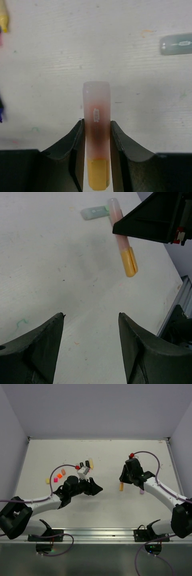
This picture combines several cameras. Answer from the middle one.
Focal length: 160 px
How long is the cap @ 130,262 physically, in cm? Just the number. 4.1
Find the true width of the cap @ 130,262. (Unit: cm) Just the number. 2.0
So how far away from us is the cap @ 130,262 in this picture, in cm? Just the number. 24.2
